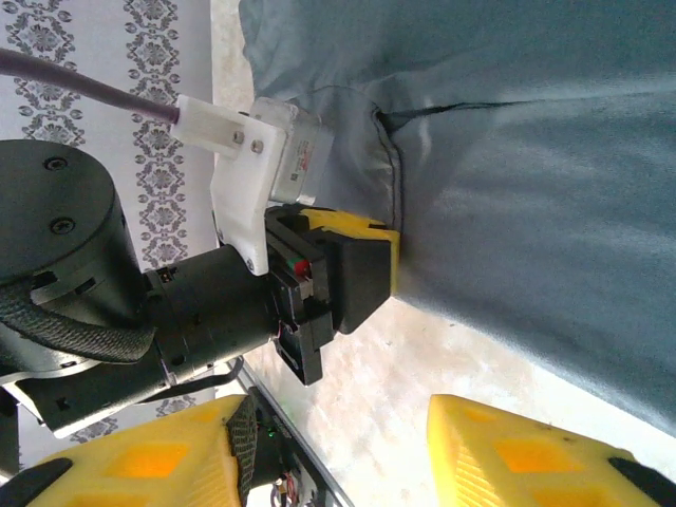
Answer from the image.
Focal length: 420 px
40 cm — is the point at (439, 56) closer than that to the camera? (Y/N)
Y.

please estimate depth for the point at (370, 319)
Approximately 32.3 cm.

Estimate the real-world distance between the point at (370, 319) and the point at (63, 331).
Approximately 22.7 cm.

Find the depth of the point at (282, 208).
Approximately 24.5 cm.

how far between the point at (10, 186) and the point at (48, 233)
Approximately 2.3 cm.

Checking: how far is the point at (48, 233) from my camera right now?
Approximately 11.7 cm.

